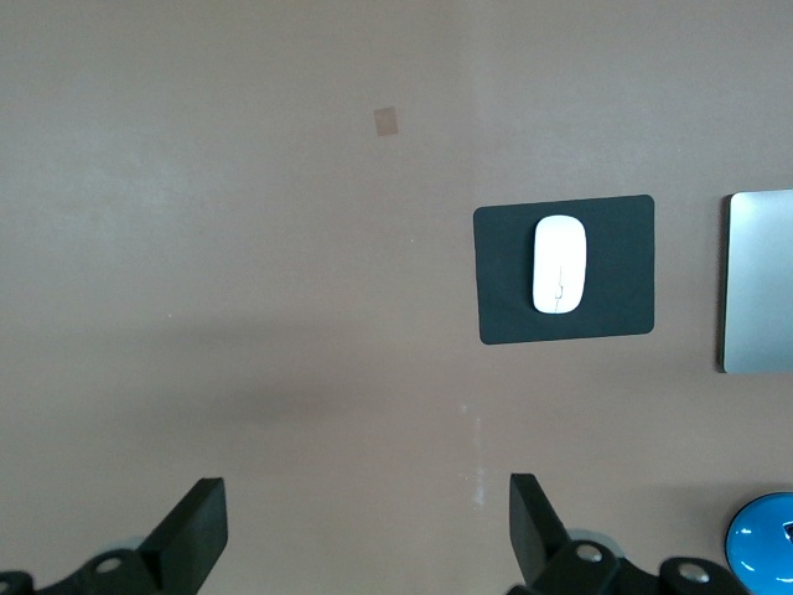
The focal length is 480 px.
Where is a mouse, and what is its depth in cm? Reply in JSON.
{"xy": [558, 263], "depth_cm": 54.5}
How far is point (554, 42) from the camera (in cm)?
51.8
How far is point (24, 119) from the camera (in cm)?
54.9
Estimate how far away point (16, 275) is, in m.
0.58
